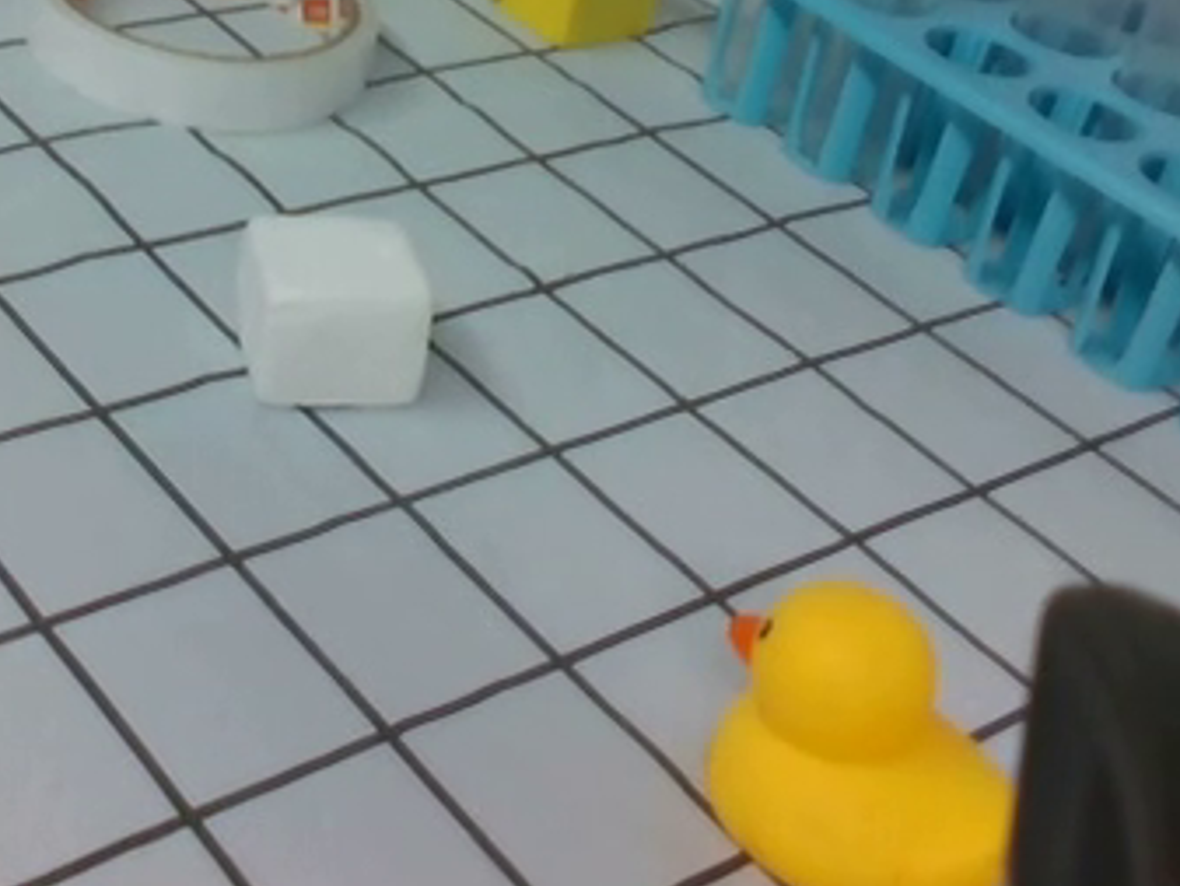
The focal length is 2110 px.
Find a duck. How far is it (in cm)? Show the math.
Pixel: (856, 754)
Edge pixels: (731, 832), (944, 717)
Size in pixels = √((944 - 731)² + (832 - 717)²) = 242 px
Actual size ≈ 3.8 cm
Distance from the camera = focal length · actual size / size in pixels = 2110 · 3.8 / 242 = 33.1 cm
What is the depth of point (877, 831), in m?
0.319
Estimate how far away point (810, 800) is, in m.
0.322
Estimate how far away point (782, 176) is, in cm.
55.2
